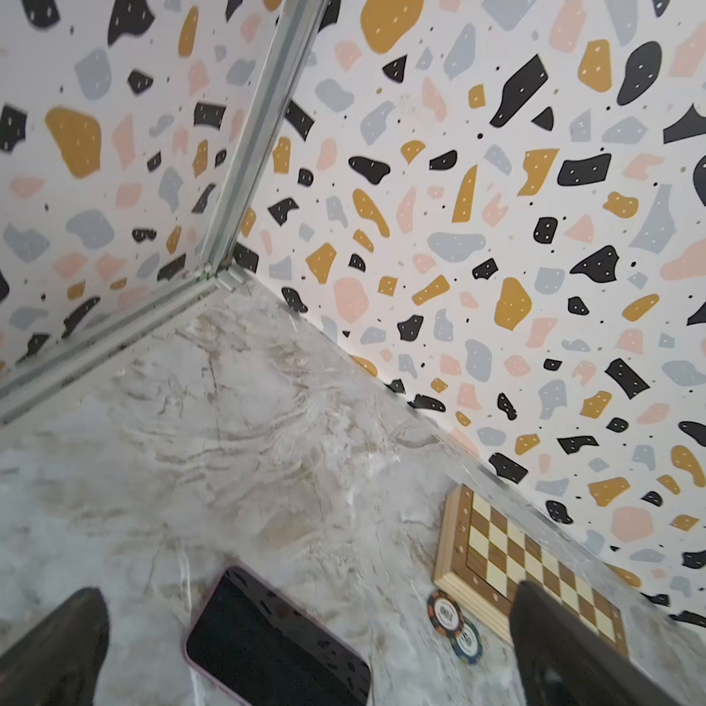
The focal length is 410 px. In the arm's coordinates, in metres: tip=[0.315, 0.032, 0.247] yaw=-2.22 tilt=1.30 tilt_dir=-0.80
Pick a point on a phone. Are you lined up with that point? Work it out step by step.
Phone: pixel (265, 653)
Going straight down, the gripper lands: below the picture
Offset right in the picture ~ 0.088 m
Offset up in the picture ~ 0.046 m
Picture right, in the arm's axes = (cos(yaw), sin(yaw)) = (cos(-2.22), sin(-2.22)) = (-0.605, -0.797)
Picture up, in the arm's axes = (-sin(yaw), cos(yaw)) = (0.797, -0.605)
Move = offset right * picture right + offset up * picture up = 0.088 * (-0.605, -0.797) + 0.046 * (0.797, -0.605) = (-0.017, -0.098) m
Target = tip + move = (0.315, 0.032) + (-0.017, -0.098) = (0.298, -0.066) m
Distance to move = sqrt((-0.017)**2 + (-0.098)**2) = 0.099 m
Lined up (within 0.02 m)? 0.099 >= 0.02, so no
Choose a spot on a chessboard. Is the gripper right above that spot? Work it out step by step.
Chessboard: pixel (487, 555)
Going straight down, the gripper lands: below the picture
Offset right in the picture ~ 0.324 m
Offset up in the picture ~ 0.148 m
Picture right, in the arm's axes = (cos(yaw), sin(yaw)) = (cos(-2.22), sin(-2.22)) = (-0.605, -0.797)
Picture up, in the arm's axes = (-sin(yaw), cos(yaw)) = (0.797, -0.605)
Move = offset right * picture right + offset up * picture up = 0.324 * (-0.605, -0.797) + 0.148 * (0.797, -0.605) = (-0.078, -0.348) m
Target = tip + move = (0.315, 0.032) + (-0.078, -0.348) = (0.237, -0.316) m
Distance to move = sqrt((-0.078)**2 + (-0.348)**2) = 0.357 m
Lined up (within 0.02 m)? 0.357 >= 0.02, so no
